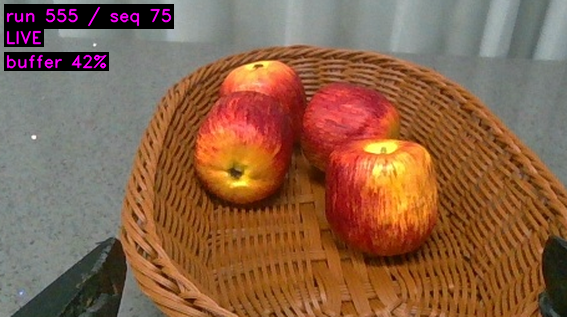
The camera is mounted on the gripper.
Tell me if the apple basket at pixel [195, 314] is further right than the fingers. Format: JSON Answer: {"answer": false}
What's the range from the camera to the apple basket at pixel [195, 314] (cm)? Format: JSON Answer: {"answer_cm": 18.7}
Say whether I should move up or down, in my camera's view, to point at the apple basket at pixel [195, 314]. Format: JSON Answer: {"answer": "down"}
